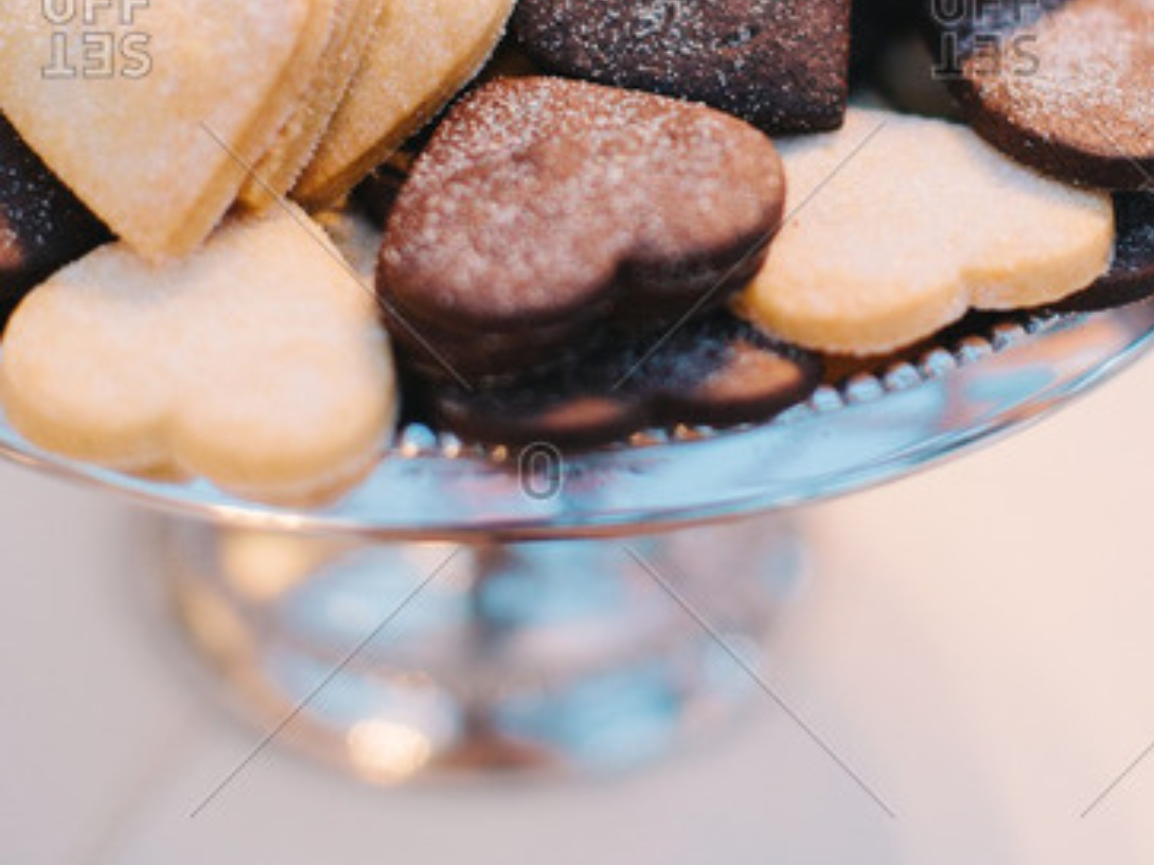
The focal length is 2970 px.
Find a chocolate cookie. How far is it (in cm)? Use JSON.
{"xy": [627, 389], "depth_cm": 35.6}
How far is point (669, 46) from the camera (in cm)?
38.5
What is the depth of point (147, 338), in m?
0.36
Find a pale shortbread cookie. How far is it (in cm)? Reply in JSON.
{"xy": [917, 236], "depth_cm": 37.3}
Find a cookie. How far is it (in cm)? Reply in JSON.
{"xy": [570, 221], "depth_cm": 35.8}
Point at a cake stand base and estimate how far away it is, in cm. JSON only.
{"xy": [481, 637], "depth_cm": 47.8}
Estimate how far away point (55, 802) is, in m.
0.44
